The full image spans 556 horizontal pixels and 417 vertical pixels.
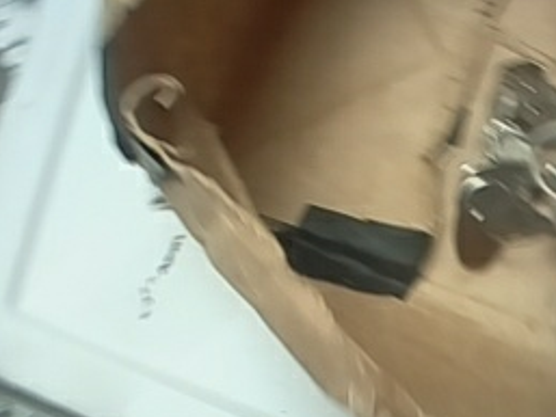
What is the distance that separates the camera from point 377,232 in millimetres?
260

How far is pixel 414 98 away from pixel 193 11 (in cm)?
8.8

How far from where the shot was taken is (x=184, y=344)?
11.14 inches

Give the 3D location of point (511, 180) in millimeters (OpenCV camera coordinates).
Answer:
(83, -11, 249)

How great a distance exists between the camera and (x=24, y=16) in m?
0.339

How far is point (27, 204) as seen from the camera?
30.5 centimetres

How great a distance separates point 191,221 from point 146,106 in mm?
25

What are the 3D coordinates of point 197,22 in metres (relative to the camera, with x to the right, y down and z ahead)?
(-0.030, -0.069, 0.274)

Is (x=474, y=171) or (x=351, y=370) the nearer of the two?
(x=351, y=370)

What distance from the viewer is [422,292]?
255mm

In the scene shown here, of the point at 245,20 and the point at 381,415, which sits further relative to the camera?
the point at 245,20

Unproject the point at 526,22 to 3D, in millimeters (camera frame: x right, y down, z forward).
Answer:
(89, -68, 253)

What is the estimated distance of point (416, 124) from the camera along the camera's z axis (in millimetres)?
260

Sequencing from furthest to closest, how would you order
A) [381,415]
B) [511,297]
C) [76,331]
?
[76,331], [511,297], [381,415]

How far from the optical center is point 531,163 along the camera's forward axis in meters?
0.248

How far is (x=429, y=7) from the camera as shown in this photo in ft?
0.861

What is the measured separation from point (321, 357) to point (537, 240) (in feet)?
0.439

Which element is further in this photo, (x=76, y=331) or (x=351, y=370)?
(x=76, y=331)

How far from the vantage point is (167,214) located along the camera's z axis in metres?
0.288

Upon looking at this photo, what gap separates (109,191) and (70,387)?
8.1 cm

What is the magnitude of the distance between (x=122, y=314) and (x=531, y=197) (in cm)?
16.4

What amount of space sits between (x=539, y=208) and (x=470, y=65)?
0.058 metres

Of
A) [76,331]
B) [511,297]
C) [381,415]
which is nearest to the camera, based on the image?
[381,415]
